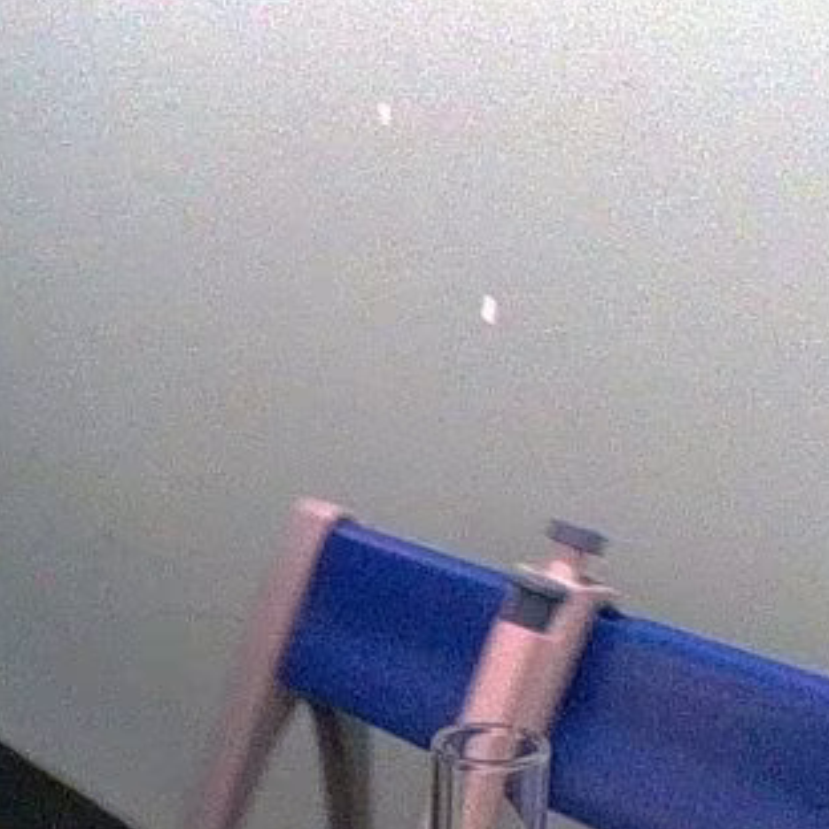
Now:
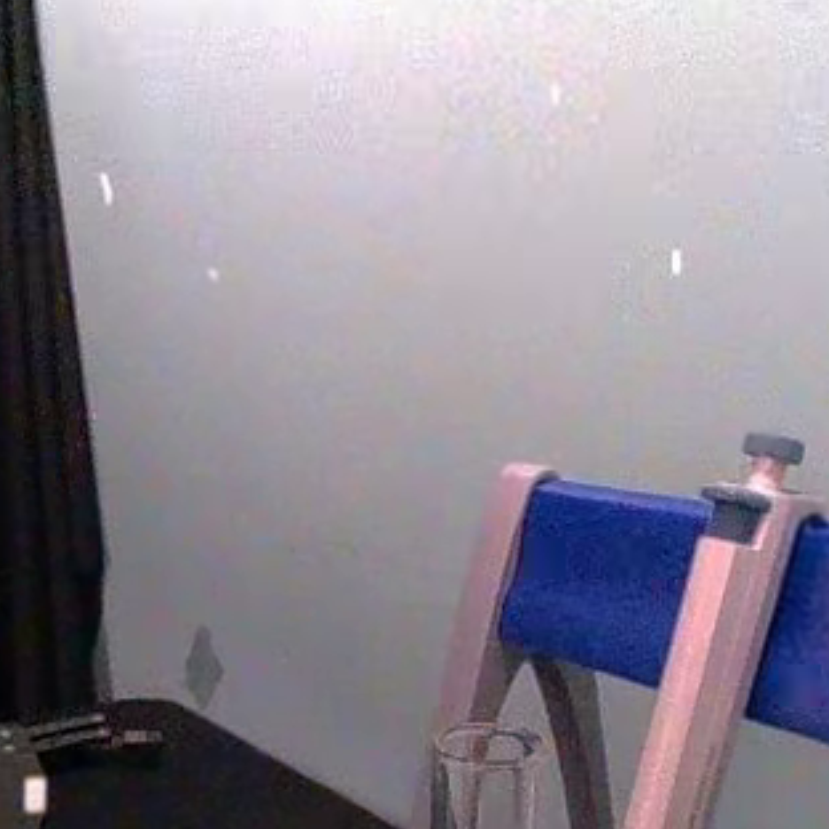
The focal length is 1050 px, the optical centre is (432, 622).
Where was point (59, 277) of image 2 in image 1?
out of view
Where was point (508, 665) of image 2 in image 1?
[285, 704]
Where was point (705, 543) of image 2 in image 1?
[503, 627]
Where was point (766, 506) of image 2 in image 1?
[564, 596]
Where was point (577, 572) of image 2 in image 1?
[368, 625]
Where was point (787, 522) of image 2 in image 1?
[584, 612]
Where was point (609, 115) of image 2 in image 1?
[435, 145]
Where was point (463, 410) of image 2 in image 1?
[255, 417]
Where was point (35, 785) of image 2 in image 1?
out of view
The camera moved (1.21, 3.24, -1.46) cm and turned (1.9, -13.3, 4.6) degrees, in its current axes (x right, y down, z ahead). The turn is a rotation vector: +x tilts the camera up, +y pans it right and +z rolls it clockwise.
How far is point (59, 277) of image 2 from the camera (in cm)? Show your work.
In image 1: out of view, so can't triangulate
Depth ≈ 99.2 cm
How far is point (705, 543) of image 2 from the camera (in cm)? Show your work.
In image 1: (503, 627)
Lens distortion: small
With the camera's turn undone = (503, 627) rotated by (-1.9, 13.3, -4.6) degrees = (758, 647)
Shift in y = 647 − 543 = 104 px
Pixels from centre = 647 − 622 = 25 px
Depth = (focal length × move down − pixels from centre × move ahead) ÷ shift = (1050 × 3.24 − 25 × (-1.46)) ÷ 104 = (3402 − (-36.5)) ÷ 104 = 3438.5 ÷ 104 = 33.1 cm
